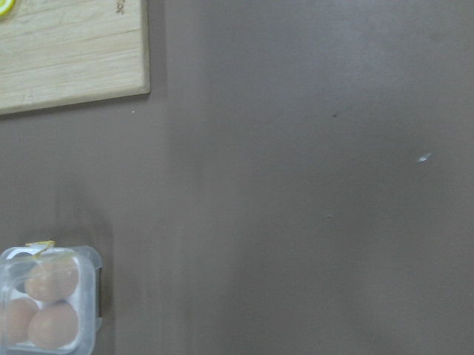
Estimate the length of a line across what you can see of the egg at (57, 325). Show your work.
Actual size ≈ 5.0 cm
Edge pixels: (30, 339), (76, 316)
Apparent size = √((76 - 30)² + (339 - 316)²) = 51 px
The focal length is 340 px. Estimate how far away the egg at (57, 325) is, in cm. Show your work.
Distance = focal length · actual size / apparent size = 340 · 5.0 / 51 = 33.3 cm
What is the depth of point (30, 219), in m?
0.396
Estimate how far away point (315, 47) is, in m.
0.335
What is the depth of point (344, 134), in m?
0.322
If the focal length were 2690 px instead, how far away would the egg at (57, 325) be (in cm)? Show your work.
Distance = focal length · actual size / apparent size = 2690 · 5.0 / 51 = 263.7 cm
